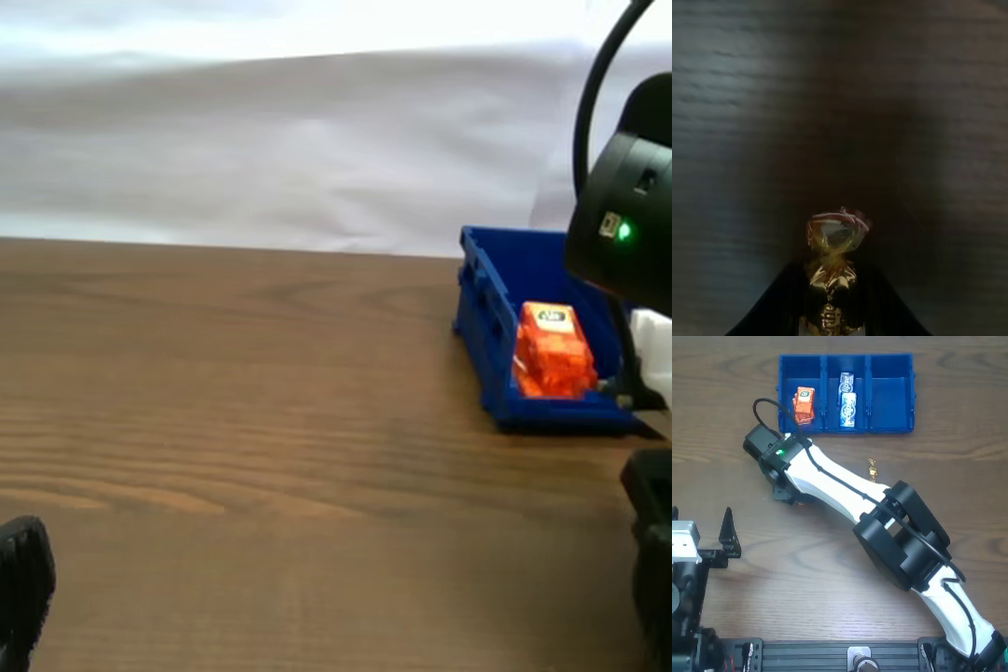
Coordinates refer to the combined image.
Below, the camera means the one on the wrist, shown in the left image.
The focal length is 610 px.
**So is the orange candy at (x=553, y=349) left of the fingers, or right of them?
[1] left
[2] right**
2

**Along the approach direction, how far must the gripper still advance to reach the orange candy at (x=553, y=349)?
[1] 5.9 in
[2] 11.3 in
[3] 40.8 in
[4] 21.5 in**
2

